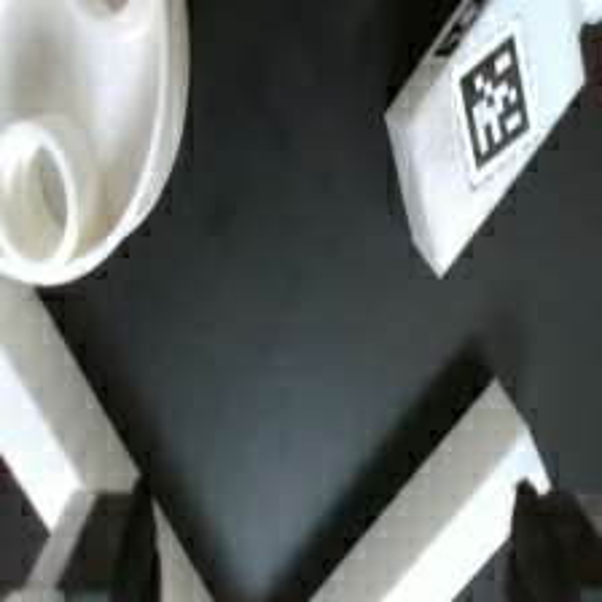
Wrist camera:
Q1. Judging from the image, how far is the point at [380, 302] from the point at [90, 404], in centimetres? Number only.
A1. 13

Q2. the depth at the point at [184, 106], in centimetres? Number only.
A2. 17

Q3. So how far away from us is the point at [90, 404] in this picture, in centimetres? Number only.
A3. 19

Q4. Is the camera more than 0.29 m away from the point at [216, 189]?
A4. nope

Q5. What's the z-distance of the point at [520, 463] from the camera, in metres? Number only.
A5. 0.18

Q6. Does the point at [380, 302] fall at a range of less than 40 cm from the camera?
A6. yep

